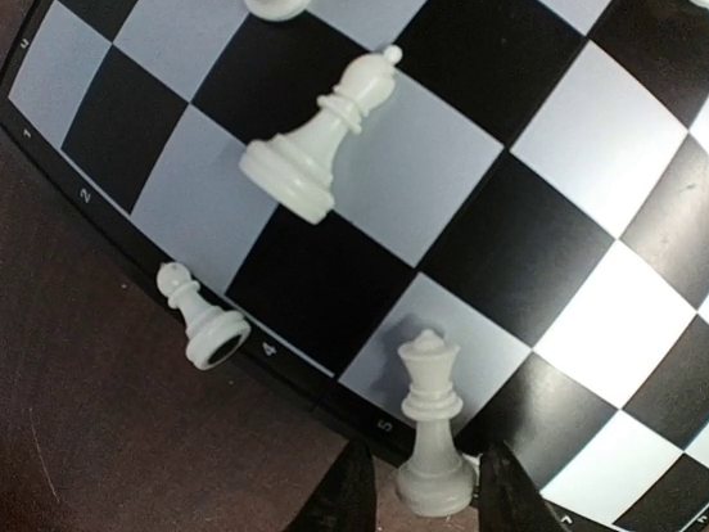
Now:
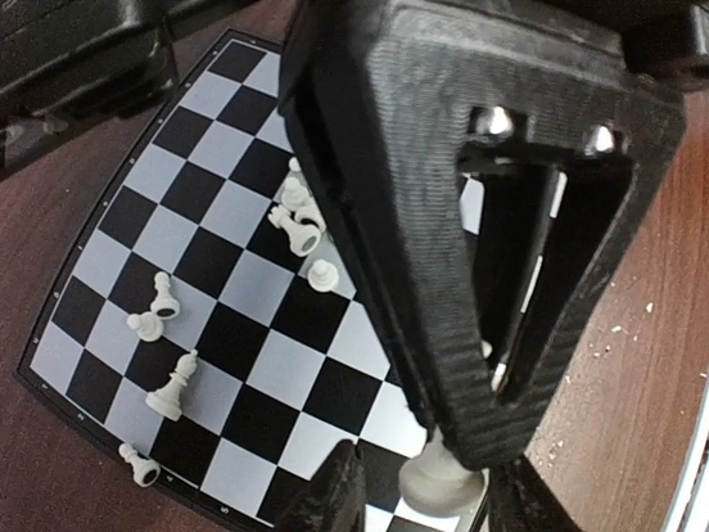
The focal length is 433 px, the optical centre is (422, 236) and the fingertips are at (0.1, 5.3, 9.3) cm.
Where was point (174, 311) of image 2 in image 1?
out of view
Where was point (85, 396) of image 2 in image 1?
[99, 149]
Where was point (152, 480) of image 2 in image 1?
[226, 354]
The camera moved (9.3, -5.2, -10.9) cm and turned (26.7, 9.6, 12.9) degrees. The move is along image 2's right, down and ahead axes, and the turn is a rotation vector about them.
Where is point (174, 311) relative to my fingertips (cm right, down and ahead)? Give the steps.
In image 1: out of view, so can't triangulate
Depth by eye ≈ 19.7 cm
Right of the camera ≈ -12.9 cm
Down from the camera ≈ 3.9 cm
Offset = (right, down, depth) - fingertips = (-12.9, 3.9, 19.7) - (0.1, 5.3, 9.3) = (-13.0, -1.4, 10.4) cm
Between the fingers? no
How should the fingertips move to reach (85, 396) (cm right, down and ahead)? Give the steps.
In image 1: (99, 149)
Lens distortion: too large to triangulate
Depth by eye ≈ 17.8 cm
Right of the camera ≈ -18.6 cm
Down from the camera ≈ 8.9 cm
Offset = (right, down, depth) - fingertips = (-18.6, 8.9, 17.8) - (0.1, 5.3, 9.3) = (-18.7, 3.6, 8.5) cm
Between the fingers? no
